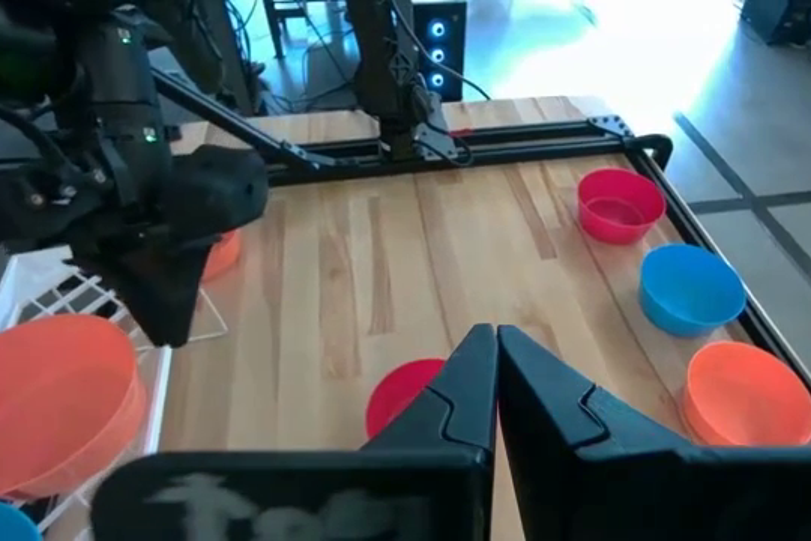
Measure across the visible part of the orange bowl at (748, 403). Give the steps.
True span ≈ 12.4 cm
Opposite edges: (684, 393), (808, 393)
Span in pixels = 808 − 684 = 124 px
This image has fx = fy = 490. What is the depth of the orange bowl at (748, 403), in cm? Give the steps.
Distance from the camera = focal length × true span / span in pixels = 490 × 12.4 / 124 = 49.0 cm
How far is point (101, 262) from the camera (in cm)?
31.0
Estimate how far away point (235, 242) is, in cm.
61.0
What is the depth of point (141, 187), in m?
0.294
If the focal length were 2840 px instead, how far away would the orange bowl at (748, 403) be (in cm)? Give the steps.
Distance from the camera = focal length × true span / span in pixels = 2840 × 12.4 / 124 = 284.0 cm
